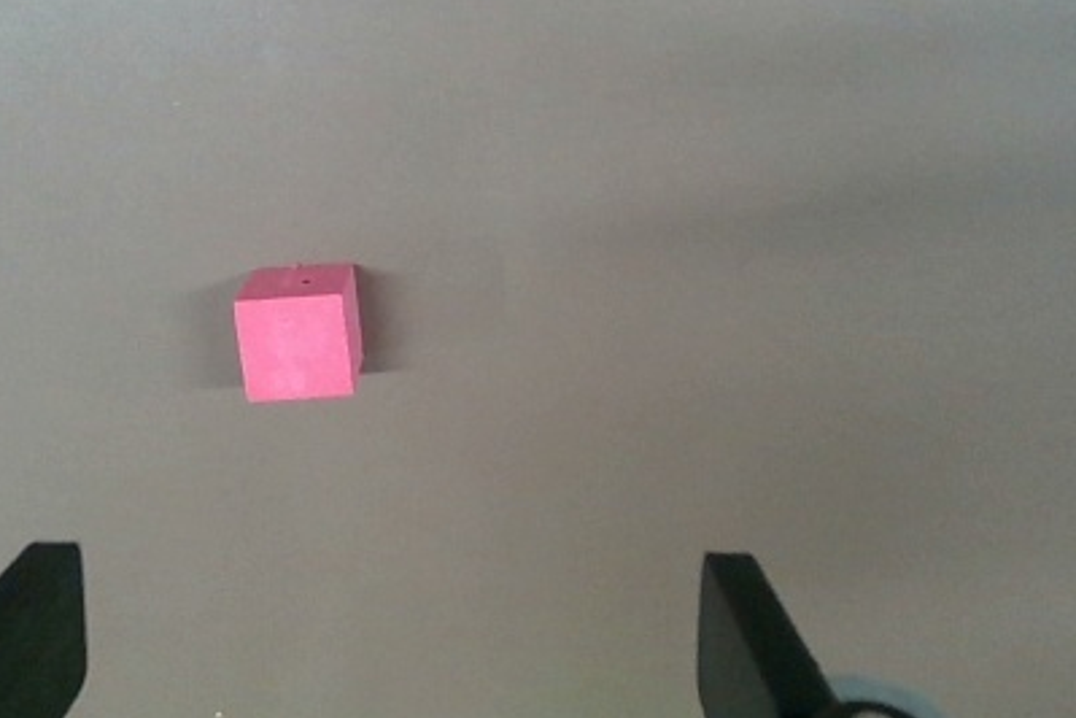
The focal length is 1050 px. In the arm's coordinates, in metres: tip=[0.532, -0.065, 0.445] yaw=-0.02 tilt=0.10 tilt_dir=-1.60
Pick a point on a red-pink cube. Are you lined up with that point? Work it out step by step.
Red-pink cube: at (300, 336)
Going straight down, the gripper lands at: (441, 179)
Offset right in the picture ≈ -0.078 m
Offset up in the picture ≈ -0.076 m
Picture right, in the arm's axes = (cos(yaw), sin(yaw)) = (cos(-0.02), sin(-0.02)) = (1.000, -0.020)
Picture up, in the arm's axes = (-sin(yaw), cos(yaw)) = (0.020, 1.000)
Move = offset right * picture right + offset up * picture up = -0.078 * (1.000, -0.020) + (-0.076) * (0.020, 1.000) = (-0.080, -0.074) m
New position = tip + move = (0.532, -0.065) + (-0.080, -0.074) = (0.452, -0.139) m
Distance to move = sqrt((-0.080)^2 + (-0.074)^2) = 0.109 m
Lined up (within 0.02 m)? 0.109 >= 0.02, so no
